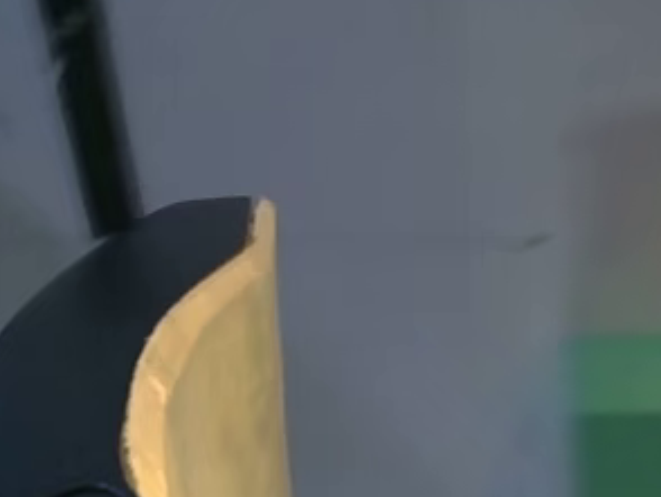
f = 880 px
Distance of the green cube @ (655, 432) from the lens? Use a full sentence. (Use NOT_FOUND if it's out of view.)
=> In this image, the depth of the green cube @ (655, 432) is roughly 24.5 cm.
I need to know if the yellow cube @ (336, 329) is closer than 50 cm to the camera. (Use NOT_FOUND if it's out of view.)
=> NOT_FOUND
